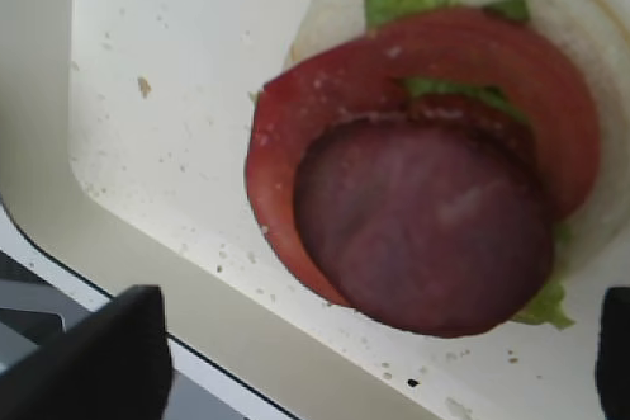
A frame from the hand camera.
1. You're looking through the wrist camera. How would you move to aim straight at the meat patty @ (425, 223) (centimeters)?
right by 0.9 cm; up by 1.3 cm
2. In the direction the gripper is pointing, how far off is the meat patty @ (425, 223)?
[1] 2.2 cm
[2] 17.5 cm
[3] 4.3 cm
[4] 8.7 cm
[1] 2.2 cm
